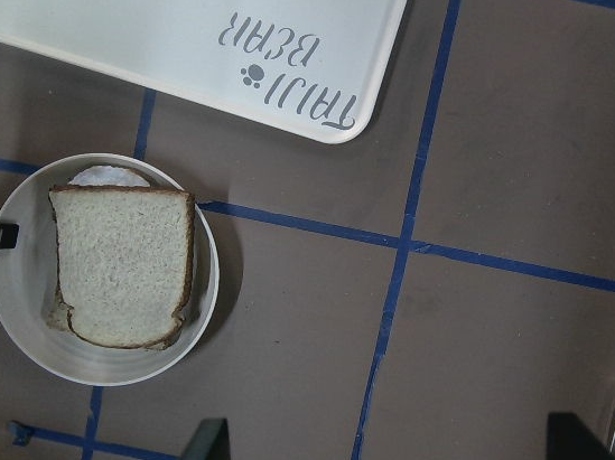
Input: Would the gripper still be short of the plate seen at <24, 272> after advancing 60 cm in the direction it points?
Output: nope
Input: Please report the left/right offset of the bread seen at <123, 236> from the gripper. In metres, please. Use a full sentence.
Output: To line the gripper up with the bread seen at <123, 236>, it needs to move 0.194 m left.
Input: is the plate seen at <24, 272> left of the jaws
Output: yep
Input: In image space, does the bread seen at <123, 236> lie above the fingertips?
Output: Yep.
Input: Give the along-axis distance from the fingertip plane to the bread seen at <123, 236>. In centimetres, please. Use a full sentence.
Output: The axial distance from the jaws to the bread seen at <123, 236> is 26.8 cm.
